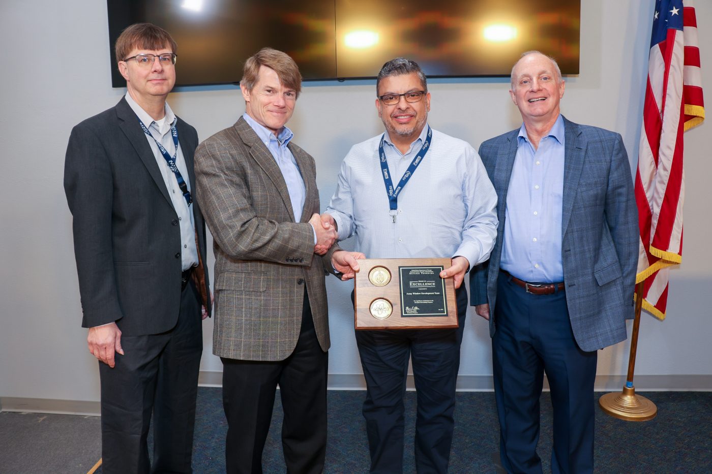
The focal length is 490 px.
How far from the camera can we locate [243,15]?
3.08 m

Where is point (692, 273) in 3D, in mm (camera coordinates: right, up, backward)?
(2245, -244, -3291)

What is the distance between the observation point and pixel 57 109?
3273 millimetres

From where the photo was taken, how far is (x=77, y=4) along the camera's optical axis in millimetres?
3191

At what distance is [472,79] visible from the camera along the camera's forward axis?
3.17 m

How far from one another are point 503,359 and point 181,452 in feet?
5.03

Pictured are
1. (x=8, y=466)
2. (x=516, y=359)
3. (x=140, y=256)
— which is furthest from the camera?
(x=8, y=466)

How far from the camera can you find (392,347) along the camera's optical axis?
2.14 metres

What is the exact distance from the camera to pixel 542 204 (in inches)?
83.5

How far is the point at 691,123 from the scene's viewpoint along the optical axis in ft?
9.93

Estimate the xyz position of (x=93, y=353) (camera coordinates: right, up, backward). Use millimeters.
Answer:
(-997, -442, -1874)

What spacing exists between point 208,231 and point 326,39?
1503 mm

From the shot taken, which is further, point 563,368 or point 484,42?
point 484,42

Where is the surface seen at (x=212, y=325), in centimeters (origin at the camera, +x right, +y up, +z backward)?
(-102, -63, -350)

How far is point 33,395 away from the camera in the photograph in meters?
3.48

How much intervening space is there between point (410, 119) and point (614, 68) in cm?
186

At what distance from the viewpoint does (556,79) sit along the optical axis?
7.06 ft

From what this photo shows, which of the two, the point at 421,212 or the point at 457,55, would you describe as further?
the point at 457,55

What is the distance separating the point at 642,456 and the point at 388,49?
269 centimetres

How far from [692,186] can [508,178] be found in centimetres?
181

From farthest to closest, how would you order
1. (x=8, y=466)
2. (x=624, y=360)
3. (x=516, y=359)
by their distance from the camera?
(x=624, y=360)
(x=8, y=466)
(x=516, y=359)

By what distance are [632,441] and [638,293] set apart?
0.89 m

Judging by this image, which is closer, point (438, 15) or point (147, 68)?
point (147, 68)
